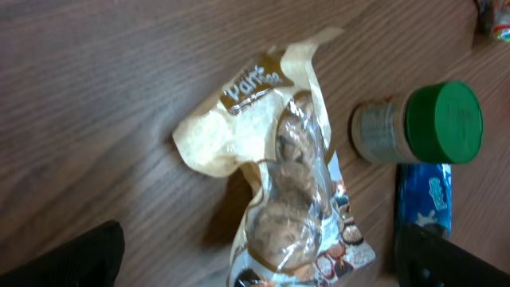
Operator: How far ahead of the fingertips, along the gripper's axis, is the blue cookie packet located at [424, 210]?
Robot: 14 cm
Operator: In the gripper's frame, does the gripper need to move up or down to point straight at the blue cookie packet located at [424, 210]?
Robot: down
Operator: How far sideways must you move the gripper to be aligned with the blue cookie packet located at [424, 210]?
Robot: right by 17 cm
